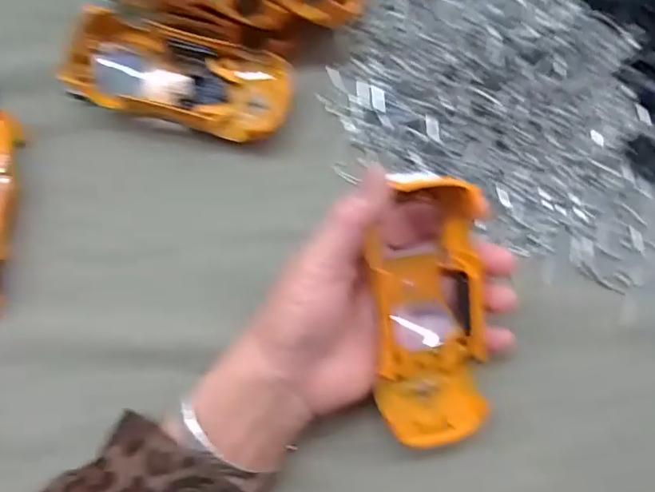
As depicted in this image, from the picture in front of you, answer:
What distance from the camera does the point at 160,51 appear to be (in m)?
0.328

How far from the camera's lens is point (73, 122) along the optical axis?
0.335 meters

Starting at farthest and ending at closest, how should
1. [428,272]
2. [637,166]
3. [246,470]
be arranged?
[637,166] > [428,272] > [246,470]

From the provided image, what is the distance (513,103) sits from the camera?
0.307m

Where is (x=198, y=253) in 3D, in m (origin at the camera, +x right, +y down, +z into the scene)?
(-0.080, 0.005, 0.325)

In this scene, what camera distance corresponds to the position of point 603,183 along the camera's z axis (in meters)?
0.307

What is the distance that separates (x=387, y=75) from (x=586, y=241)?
153mm

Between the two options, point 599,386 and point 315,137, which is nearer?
point 599,386

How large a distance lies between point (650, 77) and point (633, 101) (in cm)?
1.7

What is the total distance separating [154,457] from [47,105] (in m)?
0.236

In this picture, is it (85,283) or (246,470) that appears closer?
(246,470)

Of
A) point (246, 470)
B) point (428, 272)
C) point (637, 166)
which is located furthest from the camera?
point (637, 166)

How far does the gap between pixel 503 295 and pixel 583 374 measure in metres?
0.074

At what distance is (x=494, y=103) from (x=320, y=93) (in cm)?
10.5

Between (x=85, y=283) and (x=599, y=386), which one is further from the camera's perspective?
(x=85, y=283)

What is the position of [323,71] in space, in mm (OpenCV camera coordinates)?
(-3, -111, 333)

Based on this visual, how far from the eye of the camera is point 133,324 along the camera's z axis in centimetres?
30.7

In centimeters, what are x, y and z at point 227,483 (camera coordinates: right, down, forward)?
(-4.5, 10.7, 23.7)

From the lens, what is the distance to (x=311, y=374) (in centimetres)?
24.3

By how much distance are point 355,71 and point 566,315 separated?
19.3 centimetres

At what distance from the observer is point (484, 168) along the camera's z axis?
0.304m

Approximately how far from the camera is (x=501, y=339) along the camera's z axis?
27.1cm

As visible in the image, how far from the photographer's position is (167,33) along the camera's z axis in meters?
0.311
